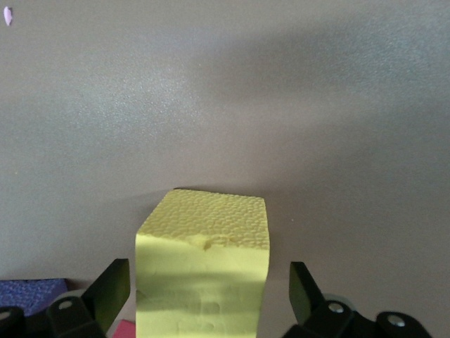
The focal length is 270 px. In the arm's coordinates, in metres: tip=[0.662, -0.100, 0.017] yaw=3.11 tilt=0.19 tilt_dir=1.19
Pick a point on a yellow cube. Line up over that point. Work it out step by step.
Yellow cube: at (204, 274)
Going straight down, the gripper lands at: (210, 275)
Error right in the picture ≈ 0.003 m
Error up in the picture ≈ 0.027 m
Picture right, in the arm's axes = (cos(yaw), sin(yaw)) = (cos(3.11), sin(3.11)) = (-1.000, 0.032)
Picture up, in the arm's axes = (-sin(yaw), cos(yaw)) = (-0.032, -1.000)
Move = error right × picture right + error up × picture up = 0.003 × (-1.000, 0.032) + 0.027 × (-0.032, -1.000) = (-0.004, -0.027) m
New position = tip + move = (0.662, -0.100) + (-0.004, -0.027) = (0.658, -0.127) m
Distance to move = √((-0.004)² + (-0.027)²) = 0.027 m
Lined up already (within 0.02 m)? 0.027 ≥ 0.02, so no
